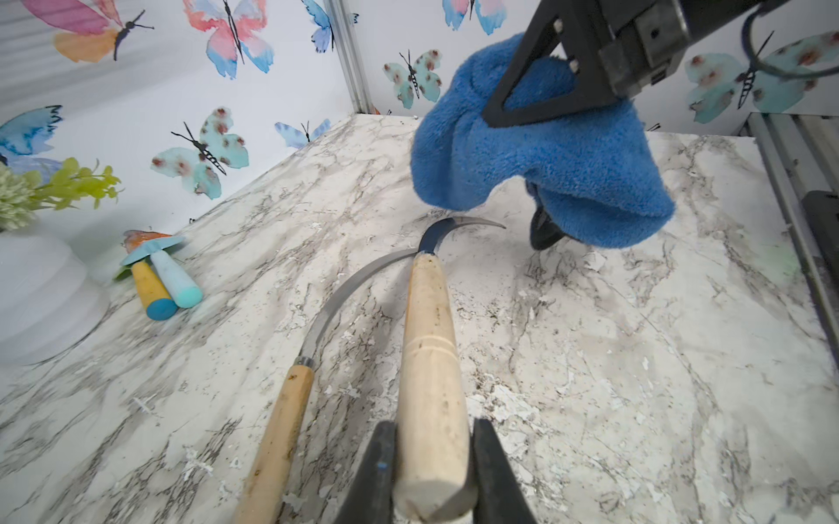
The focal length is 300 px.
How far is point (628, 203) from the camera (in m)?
0.169
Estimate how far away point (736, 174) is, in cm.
35.3
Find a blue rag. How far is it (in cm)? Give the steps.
Location: (545, 167)
Edge pixels: (441, 97), (656, 232)
Span in pixels = sqrt((656 - 441)**2 + (232 - 97)**2) = 254 px
True span ~ 15.9 cm
Depth = focal length * true span / span in pixels = 300 * 15.9 / 254 = 18.8 cm
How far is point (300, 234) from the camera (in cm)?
39.2
